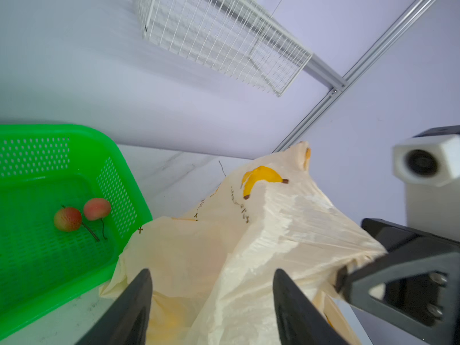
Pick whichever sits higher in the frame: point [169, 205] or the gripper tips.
Point [169, 205]
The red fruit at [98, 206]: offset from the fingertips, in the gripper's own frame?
Left 20.6 centimetres, down 12.4 centimetres, forward 22.6 centimetres
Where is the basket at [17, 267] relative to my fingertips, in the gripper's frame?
Left 28.0 centimetres, down 15.4 centimetres, forward 13.1 centimetres
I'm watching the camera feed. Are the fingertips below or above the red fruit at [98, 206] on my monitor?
Below
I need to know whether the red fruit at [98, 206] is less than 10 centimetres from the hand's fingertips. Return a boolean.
False
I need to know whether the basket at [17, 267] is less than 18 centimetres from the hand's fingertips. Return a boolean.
False
